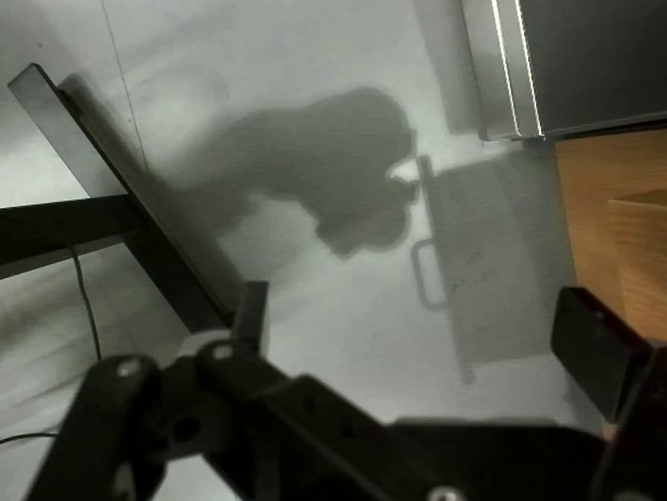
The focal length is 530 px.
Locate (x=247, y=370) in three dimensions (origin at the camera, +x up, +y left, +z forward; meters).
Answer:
(-0.025, 0.018, 0.109)

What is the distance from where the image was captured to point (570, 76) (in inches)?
18.49

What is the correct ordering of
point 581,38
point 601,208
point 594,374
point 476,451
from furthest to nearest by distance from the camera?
point 601,208 → point 581,38 → point 594,374 → point 476,451

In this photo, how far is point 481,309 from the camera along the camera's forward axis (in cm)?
96.4

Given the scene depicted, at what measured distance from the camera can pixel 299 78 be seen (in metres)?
0.925

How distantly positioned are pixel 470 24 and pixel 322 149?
310 millimetres

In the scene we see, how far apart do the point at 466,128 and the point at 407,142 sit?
101mm

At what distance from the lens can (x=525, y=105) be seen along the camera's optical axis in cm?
61.6

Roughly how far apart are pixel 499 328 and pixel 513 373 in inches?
3.58

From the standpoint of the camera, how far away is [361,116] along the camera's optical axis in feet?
3.037

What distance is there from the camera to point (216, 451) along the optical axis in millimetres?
117

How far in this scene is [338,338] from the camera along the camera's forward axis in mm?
997

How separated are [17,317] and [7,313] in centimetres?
2.2

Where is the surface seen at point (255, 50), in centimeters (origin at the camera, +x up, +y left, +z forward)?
(35.2, 13.8, 92.5)

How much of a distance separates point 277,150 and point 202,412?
865 millimetres

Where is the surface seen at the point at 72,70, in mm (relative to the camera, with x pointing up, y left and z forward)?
(332, 482, 958)

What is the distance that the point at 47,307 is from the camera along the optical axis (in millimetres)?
1017

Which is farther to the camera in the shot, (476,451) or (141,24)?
(141,24)

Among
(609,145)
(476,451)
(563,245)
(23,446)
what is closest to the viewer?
(476,451)

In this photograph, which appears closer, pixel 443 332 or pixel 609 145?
pixel 609 145

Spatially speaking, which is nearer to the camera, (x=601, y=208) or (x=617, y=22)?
(x=617, y=22)

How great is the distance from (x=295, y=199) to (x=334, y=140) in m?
0.127

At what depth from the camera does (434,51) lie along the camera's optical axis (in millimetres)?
903
